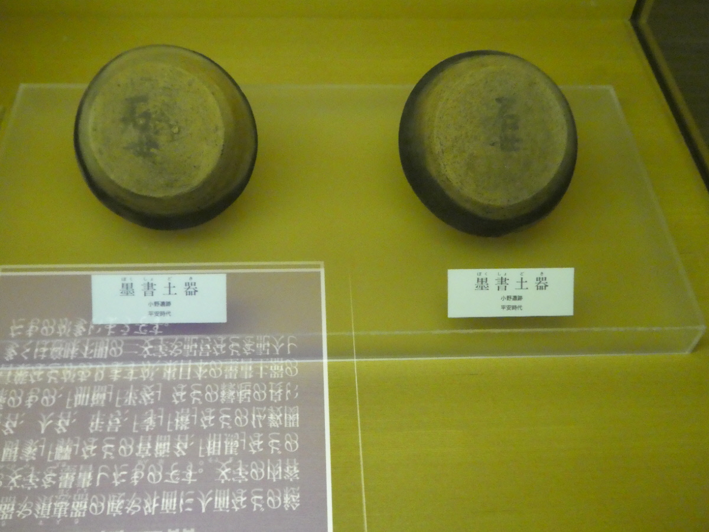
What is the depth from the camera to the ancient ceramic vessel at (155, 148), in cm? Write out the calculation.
Edges: (73, 137), (257, 137)
Physical span across the view ≈ 13.1 cm
Span in the image = 257 - 73 = 184 px
Focal length ≈ 760 px
Depth = focal length * physical span / span in the image = 760 * 13.1 / 184 = 54.1 cm
